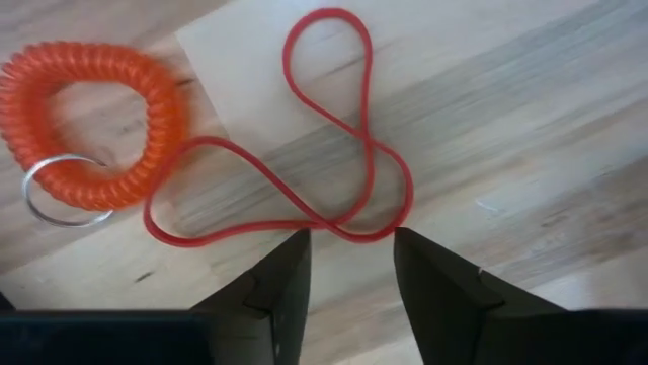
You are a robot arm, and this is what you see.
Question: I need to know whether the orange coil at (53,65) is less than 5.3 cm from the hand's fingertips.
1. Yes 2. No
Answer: 2. No

